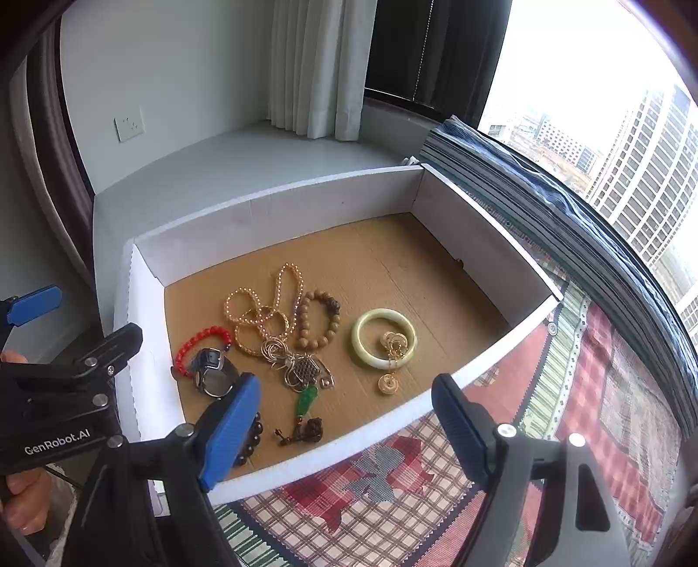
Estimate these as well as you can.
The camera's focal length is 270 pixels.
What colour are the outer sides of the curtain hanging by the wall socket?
White or pale grey
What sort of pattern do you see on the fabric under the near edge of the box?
It has a patchwork pattern with plaid checks and leaf-like shapes.
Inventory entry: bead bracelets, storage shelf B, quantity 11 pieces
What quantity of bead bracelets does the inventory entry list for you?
The entry lists 11 pieces.
distance camera the surface at <299, 234>
Tell me briefly.
Its depth is about 41.3 centimetres.
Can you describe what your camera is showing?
A shallow open box holding assorted jewellery and a watch sits on a patchwork cloth beside a window, with gripper jaws in the foreground.
